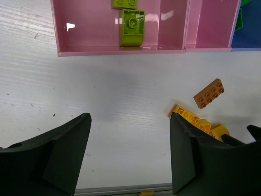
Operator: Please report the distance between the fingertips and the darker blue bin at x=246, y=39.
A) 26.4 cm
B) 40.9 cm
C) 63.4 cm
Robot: A
